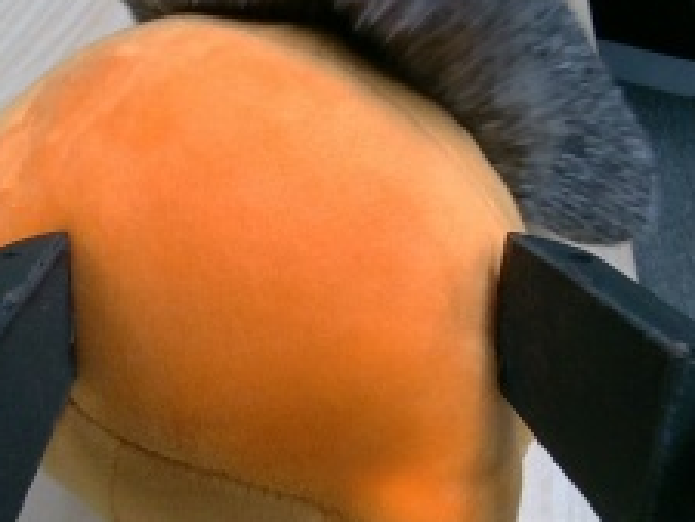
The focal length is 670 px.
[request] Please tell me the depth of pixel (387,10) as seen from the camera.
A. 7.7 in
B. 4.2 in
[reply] B.
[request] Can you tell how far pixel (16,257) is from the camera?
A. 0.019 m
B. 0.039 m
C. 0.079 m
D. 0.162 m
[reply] C.
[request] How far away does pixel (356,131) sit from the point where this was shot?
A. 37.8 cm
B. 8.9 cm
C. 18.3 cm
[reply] B.
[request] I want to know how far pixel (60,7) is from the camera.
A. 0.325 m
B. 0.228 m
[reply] A.
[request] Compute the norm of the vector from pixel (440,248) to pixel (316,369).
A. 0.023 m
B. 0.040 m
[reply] A.
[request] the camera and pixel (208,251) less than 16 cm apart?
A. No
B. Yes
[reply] B.
